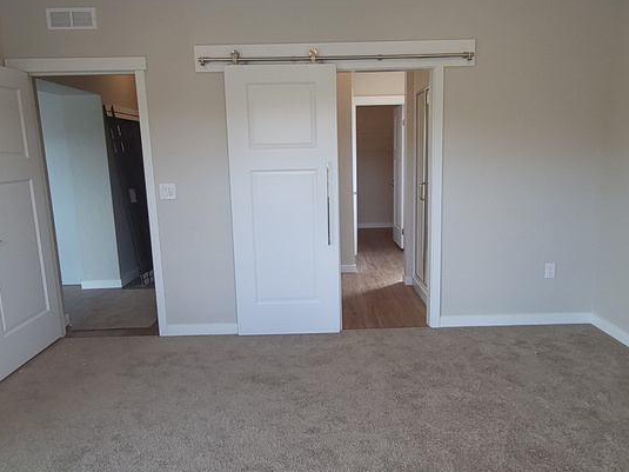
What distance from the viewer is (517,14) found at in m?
3.20

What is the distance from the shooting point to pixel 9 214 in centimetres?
299

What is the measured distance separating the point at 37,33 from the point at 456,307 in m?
3.60

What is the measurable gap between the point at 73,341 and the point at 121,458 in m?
1.67

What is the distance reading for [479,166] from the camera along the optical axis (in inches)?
133

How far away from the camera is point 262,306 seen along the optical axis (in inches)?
138

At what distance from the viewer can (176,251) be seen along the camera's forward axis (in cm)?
349

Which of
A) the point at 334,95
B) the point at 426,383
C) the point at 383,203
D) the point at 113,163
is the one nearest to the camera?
the point at 426,383

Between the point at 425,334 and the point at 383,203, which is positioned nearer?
the point at 425,334

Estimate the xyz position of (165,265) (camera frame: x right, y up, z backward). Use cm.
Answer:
(-112, -23, -350)

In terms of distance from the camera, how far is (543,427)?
2227 millimetres

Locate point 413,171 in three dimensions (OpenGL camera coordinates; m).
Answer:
(1.05, 0.68, -4.84)

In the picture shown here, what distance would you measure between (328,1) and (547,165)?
1974mm

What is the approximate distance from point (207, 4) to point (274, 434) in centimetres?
279

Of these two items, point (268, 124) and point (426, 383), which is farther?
point (268, 124)

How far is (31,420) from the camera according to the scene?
8.08 ft

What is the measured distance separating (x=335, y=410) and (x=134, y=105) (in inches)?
181

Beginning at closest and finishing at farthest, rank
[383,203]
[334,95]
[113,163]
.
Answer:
[334,95] → [113,163] → [383,203]

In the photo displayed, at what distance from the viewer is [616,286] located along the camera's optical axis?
127 inches

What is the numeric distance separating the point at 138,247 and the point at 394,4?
378cm

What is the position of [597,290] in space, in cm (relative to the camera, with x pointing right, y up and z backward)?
(218, -42, -345)

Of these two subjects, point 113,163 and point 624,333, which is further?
point 113,163

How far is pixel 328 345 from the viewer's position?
330 cm
